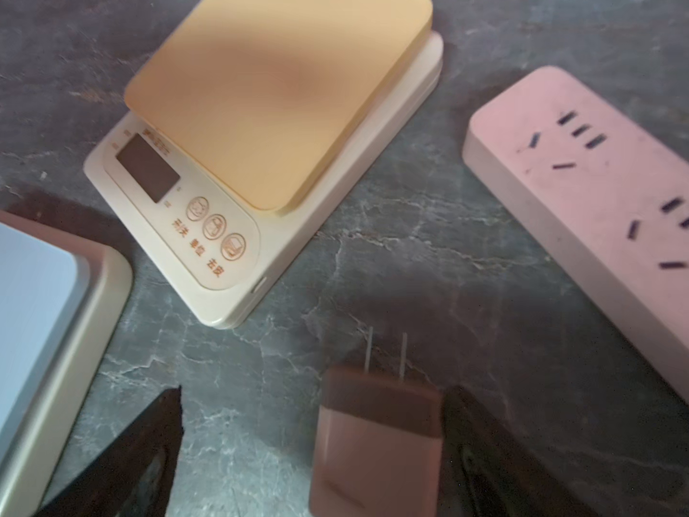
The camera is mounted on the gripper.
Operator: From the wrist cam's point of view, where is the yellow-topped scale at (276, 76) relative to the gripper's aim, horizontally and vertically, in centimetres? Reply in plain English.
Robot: I'd say 1.7 cm to the left and 7.7 cm up.
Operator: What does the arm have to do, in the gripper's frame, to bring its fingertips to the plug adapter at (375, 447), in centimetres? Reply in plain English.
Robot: That's 2.2 cm to the right, 2.2 cm down and 0.3 cm forward.
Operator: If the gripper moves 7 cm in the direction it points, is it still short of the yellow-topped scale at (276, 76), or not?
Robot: yes
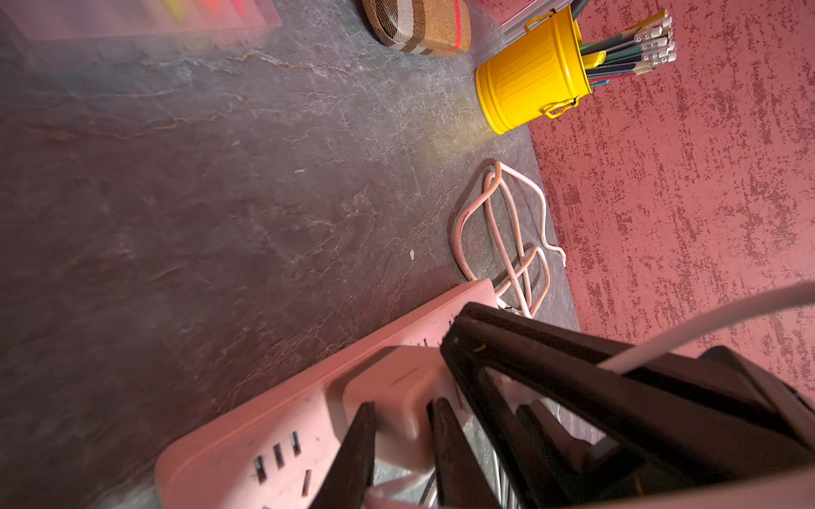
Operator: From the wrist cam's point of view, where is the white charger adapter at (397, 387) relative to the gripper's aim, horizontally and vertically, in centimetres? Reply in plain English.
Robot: I'd say 0.2 cm to the left and 0.6 cm up.
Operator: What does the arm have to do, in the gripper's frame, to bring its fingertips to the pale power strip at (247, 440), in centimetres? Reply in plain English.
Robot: That's 5.2 cm to the left, 0.6 cm down and 0.4 cm back.
